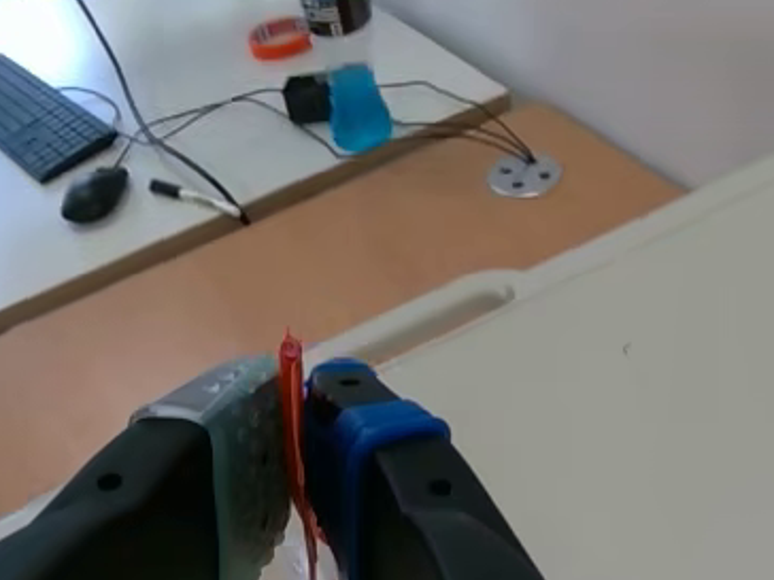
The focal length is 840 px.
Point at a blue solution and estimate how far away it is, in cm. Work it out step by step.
Pixel: (360, 120)
Endpoints: (346, 66), (367, 150)
Apparent span = √((367 − 346)² + (150 − 66)²) = 87 px
Actual span ≈ 9.2 cm
Distance from the camera = focal length × actual span ÷ apparent span = 840 × 9.2 ÷ 87 = 88.8 cm
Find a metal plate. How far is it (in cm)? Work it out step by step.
Pixel: (517, 179)
Endpoints: (490, 176), (560, 176)
Apparent span = 560 − 490 = 70 px
Actual span ≈ 7.2 cm
Distance from the camera = focal length × actual span ÷ apparent span = 840 × 7.2 ÷ 70 = 86.4 cm
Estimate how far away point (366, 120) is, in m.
0.925
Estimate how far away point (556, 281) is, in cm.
41.4
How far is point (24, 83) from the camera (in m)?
1.186
